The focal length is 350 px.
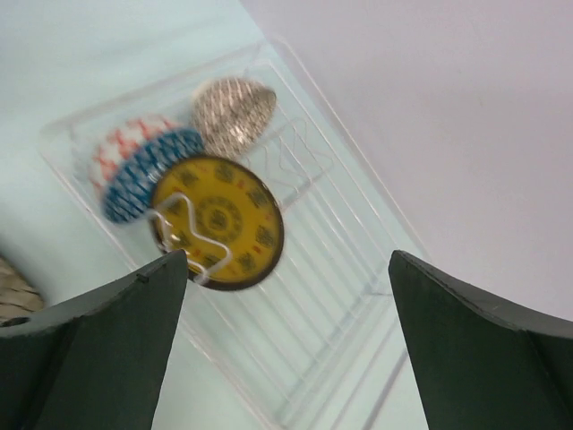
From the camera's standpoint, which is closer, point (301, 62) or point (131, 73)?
point (131, 73)

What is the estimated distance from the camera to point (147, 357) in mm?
108

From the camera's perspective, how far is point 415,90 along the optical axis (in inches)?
18.64

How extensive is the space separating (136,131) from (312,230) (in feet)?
0.977

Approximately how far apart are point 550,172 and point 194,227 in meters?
0.432

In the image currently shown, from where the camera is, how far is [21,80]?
0.358 m

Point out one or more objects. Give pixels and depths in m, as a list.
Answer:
- red-patterned bowl [116,143]: 0.279 m
- small blue-patterned bowl [143,177]: 0.300 m
- round yellow-centred dish [219,224]: 0.343 m
- tan bowl [235,109]: 0.362 m

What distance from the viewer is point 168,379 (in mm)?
365

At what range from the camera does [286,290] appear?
47.0cm

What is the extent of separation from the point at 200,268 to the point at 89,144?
18.9cm

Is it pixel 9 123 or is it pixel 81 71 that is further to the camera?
pixel 81 71

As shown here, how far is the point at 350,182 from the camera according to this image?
1.918 feet

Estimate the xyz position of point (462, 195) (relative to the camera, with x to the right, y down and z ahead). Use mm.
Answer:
(259, -33, 525)

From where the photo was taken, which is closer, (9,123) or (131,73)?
(9,123)

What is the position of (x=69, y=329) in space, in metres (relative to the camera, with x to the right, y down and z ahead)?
(-0.046, 0.023, 0.071)

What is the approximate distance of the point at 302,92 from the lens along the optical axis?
1.881ft

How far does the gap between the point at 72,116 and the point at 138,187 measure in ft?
0.512

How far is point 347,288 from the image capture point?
20.94 inches
